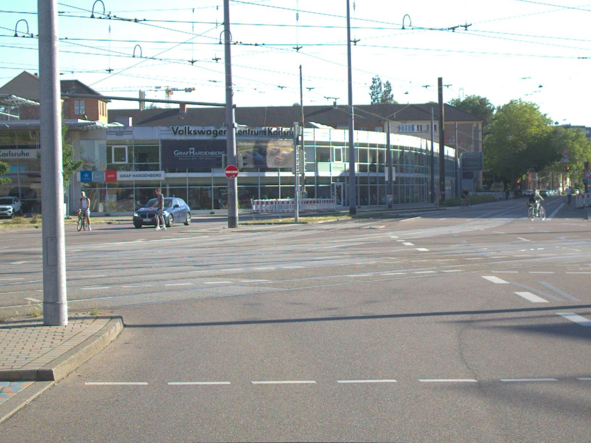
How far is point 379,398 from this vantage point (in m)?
9.78

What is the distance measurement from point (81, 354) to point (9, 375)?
1.28 metres

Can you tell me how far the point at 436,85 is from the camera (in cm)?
4898

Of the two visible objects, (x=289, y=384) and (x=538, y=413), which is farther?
(x=289, y=384)

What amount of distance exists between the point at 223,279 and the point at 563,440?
14.7 meters

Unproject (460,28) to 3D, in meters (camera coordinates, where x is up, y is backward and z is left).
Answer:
(4.74, -31.32, -4.09)

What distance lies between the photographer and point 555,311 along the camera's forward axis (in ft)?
56.3

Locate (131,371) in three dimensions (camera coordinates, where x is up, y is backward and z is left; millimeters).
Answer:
(-1313, -11171, 1447)

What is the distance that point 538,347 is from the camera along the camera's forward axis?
13.4 m

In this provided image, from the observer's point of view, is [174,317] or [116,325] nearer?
[116,325]

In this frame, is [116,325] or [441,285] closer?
[116,325]

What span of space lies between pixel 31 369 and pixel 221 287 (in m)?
10.4

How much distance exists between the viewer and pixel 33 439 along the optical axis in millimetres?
8049

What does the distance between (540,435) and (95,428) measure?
295 cm

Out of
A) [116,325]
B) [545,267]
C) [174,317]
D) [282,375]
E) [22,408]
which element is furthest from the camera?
[545,267]

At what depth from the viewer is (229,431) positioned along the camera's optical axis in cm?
839

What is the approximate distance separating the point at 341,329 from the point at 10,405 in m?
6.25

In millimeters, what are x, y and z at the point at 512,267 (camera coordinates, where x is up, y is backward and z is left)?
(-896, -24924, -4275)

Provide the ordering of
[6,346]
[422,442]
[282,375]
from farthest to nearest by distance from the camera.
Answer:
[6,346] → [282,375] → [422,442]

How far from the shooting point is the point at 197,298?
1860 centimetres

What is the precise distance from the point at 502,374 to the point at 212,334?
13.1ft

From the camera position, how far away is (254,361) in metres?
12.0

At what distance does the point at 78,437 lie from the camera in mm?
8119
